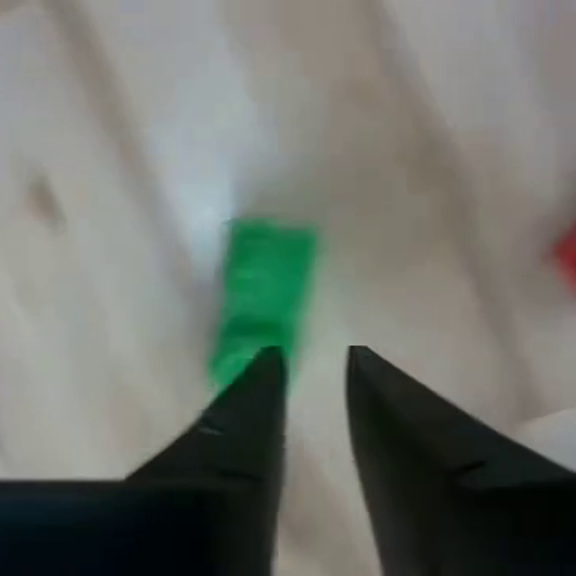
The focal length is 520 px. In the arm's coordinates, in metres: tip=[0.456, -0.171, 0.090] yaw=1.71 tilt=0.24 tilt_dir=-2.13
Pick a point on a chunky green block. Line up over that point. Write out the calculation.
Chunky green block: pixel (272, 248)
Going straight down, the gripper lands at: (348, 283)
Gap right in the image ≈ -0.025 m
Gap up in the image ≈ 0.016 m
Image right, in the arm's axes = (cos(yaw), sin(yaw)) = (cos(1.71), sin(1.71)) = (-0.139, 0.990)
Image up, in the arm's axes = (-sin(yaw), cos(yaw)) = (-0.990, -0.139)
Move = gap right * image right + gap up * image up = -0.025 * (-0.139, 0.990) + 0.016 * (-0.990, -0.139) = (-0.012, -0.027) m
Target = tip + move = (0.456, -0.171) + (-0.012, -0.027) = (0.444, -0.198) m
Distance to move = sqrt((-0.012)^2 + (-0.027)^2) = 0.030 m
Lined up before the move (within 0.02 m)? 0.030 >= 0.02, so no
